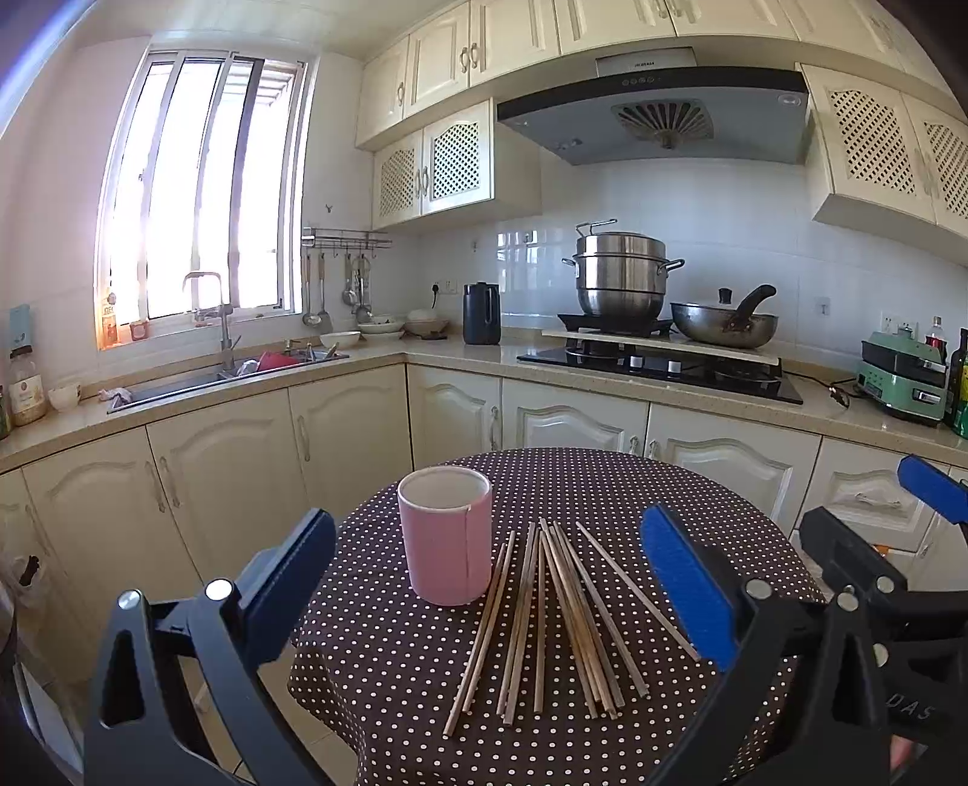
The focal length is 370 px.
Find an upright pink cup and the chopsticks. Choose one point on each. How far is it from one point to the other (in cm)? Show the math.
Upright pink cup: pixel (446, 535), depth: about 29.2 cm
Chopsticks: pixel (573, 617), depth: about 28.3 cm
Difference in the image plane: about 13.4 cm
Depth difference = 29.2 - 28.3 = 0.9 cm
Straight-line distance = sqrt(difference in the image plane^2 + depth difference^2) = sqrt(13.4^2 + 0.9^2) = 13.4 cm
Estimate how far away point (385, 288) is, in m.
1.752
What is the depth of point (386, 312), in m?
1.787
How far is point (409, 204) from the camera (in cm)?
144.3
